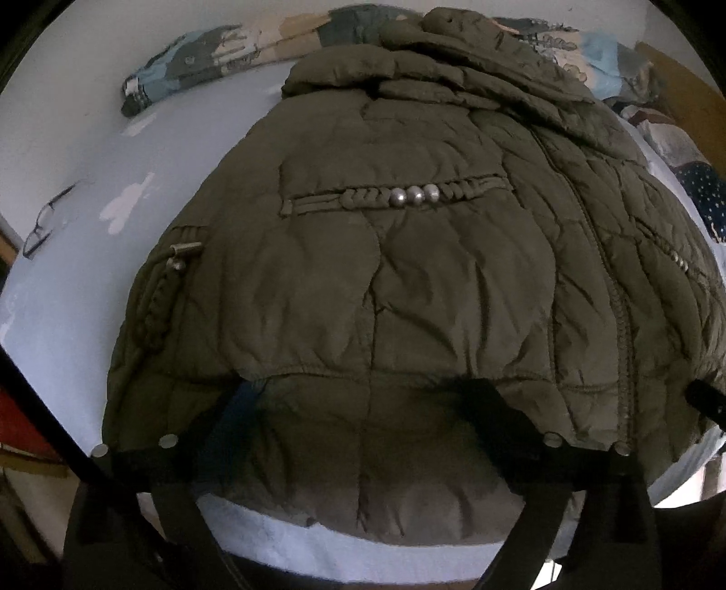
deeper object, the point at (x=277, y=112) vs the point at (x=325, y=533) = point at (x=277, y=112)
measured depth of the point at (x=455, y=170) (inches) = 5.9
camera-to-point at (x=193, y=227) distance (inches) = 5.2
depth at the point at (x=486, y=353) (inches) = 4.0
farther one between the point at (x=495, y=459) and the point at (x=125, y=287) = point at (x=125, y=287)
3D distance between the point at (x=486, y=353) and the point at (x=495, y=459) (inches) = 1.7
